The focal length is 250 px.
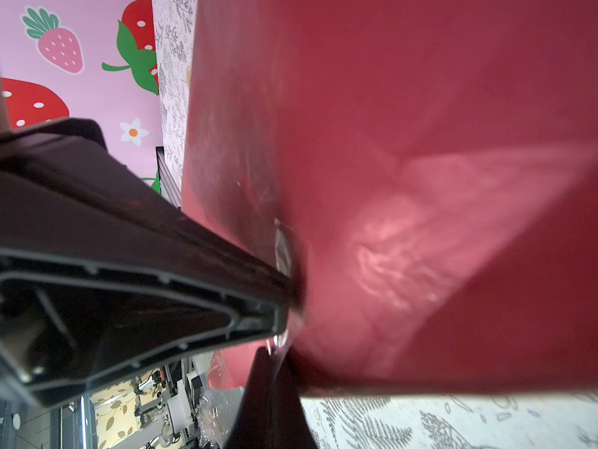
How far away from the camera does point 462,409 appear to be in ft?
0.423

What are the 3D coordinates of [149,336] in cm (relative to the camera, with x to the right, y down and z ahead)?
(-4.5, 3.2, 7.2)

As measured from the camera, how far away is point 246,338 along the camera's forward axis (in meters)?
0.071

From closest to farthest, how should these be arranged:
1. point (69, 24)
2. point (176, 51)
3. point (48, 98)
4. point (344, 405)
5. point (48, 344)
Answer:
point (48, 344), point (344, 405), point (176, 51), point (69, 24), point (48, 98)

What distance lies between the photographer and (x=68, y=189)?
58 mm

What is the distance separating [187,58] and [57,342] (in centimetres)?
36.7

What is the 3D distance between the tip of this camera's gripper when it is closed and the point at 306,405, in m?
0.192

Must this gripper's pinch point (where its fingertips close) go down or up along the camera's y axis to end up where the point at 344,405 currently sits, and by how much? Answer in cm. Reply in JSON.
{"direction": "down", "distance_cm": 8.1}

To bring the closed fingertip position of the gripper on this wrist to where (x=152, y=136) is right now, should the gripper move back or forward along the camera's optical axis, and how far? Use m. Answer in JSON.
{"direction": "forward", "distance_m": 0.496}

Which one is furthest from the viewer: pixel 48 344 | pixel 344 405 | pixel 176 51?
pixel 176 51

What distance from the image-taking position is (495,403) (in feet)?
0.385

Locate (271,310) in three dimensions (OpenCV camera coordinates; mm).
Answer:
(-8, 22, 68)

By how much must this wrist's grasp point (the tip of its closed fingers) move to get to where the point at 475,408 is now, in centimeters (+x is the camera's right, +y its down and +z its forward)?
(9.0, 2.8, 2.9)

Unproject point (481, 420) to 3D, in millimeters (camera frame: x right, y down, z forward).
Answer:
(79, 81, 123)

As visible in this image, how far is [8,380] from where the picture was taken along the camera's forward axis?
58 mm

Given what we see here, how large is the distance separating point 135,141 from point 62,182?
0.648 m

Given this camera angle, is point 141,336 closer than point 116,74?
Yes

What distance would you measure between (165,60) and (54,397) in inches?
19.43

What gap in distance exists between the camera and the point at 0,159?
0.053m

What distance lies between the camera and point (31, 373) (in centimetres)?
6.1

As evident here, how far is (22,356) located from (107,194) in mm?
46

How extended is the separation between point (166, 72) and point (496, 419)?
0.542 m

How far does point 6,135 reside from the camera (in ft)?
0.221

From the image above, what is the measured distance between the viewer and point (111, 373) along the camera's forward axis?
0.069 metres

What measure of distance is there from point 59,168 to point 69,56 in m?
0.593

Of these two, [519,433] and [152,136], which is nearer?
[519,433]
